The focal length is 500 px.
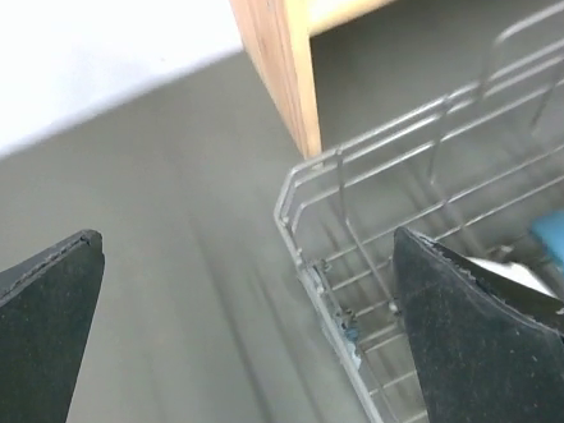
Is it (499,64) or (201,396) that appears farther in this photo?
(499,64)

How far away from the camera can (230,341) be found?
1.548ft

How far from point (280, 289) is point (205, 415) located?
0.428ft

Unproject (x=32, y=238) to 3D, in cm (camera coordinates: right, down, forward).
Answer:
(-28.0, 3.1, 54.1)

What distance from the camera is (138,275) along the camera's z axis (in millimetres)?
508

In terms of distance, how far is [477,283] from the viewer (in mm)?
103

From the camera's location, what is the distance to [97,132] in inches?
23.05

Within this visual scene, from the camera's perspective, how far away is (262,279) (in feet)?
1.610

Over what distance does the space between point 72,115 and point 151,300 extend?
264mm

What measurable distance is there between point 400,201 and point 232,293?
0.619ft

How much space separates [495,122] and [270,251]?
0.875ft

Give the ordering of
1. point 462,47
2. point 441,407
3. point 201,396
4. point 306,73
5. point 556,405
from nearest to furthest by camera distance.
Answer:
point 556,405, point 441,407, point 306,73, point 201,396, point 462,47

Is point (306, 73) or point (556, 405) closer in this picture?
point (556, 405)

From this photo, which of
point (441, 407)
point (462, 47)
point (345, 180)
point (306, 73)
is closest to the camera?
point (441, 407)

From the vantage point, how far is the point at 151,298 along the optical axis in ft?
1.631

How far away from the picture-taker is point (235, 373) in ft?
1.510

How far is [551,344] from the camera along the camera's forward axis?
0.075 metres

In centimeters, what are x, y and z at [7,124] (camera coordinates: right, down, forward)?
(-32.9, -10.3, 56.4)

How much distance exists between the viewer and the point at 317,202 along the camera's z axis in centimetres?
51.5

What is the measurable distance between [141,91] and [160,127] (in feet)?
0.209

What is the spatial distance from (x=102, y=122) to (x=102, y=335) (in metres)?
0.256

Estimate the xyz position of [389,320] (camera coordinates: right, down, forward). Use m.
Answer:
(0.094, 0.096, 0.459)

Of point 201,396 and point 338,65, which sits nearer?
point 201,396
